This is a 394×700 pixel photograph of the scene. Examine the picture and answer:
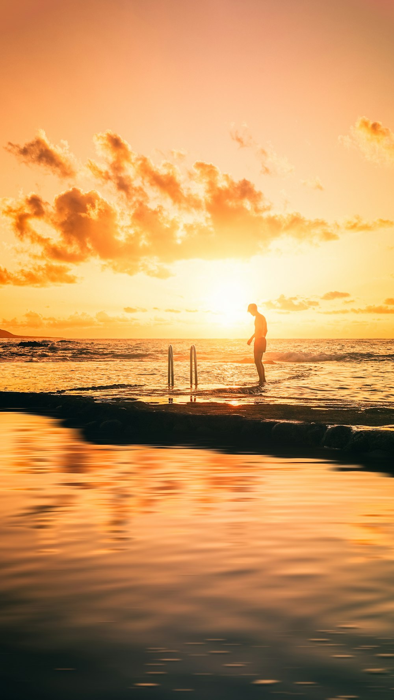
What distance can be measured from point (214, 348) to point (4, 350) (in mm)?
25067

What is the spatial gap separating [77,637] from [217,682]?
77cm

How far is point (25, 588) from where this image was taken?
3727mm

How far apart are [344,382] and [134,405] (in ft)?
33.4

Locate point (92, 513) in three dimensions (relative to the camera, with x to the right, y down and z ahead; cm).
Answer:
(-88, 138, 545)

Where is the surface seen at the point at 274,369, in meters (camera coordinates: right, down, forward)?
(3.66, 0.92, 30.44)

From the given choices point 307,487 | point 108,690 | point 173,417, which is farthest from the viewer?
point 173,417

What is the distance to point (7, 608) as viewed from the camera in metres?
3.44

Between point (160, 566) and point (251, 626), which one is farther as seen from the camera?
point (160, 566)

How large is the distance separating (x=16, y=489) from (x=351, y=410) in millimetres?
7268

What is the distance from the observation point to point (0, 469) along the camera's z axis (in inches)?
297

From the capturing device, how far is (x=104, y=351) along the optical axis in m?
66.5

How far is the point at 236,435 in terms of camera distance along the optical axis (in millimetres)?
10422

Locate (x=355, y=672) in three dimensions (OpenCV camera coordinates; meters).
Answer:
(0.67, 1.36, 2.73)

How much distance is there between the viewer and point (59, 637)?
121 inches

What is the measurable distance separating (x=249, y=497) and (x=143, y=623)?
2.89m

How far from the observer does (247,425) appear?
34.3 feet

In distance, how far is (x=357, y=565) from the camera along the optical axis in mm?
4102

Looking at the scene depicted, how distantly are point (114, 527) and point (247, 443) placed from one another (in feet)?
16.1

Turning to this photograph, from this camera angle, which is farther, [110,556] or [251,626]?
[110,556]

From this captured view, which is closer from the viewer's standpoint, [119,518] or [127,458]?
[119,518]

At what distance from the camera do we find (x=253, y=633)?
10.2 ft

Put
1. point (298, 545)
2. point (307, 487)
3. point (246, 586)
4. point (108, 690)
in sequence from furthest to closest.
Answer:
point (307, 487) → point (298, 545) → point (246, 586) → point (108, 690)
